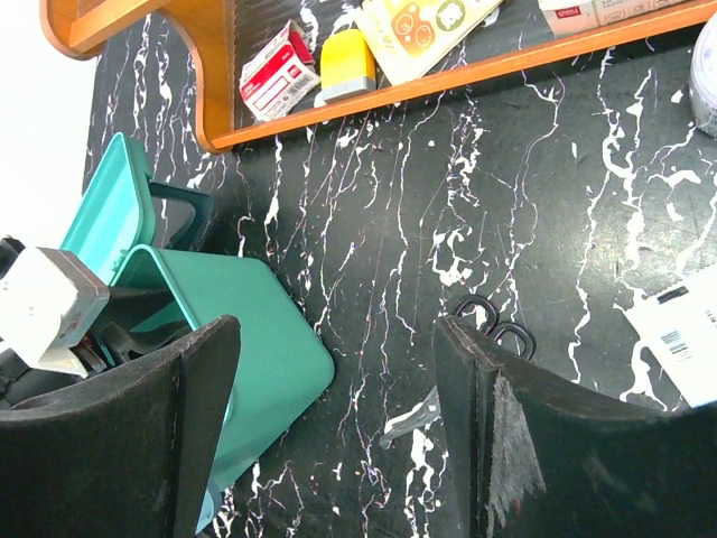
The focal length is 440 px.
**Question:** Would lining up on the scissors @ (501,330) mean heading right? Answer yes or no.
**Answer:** Yes.

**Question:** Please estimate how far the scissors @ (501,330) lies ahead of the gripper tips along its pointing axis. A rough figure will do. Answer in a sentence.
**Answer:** The approach depth from the fingertips to the scissors @ (501,330) is about 0.08 m.

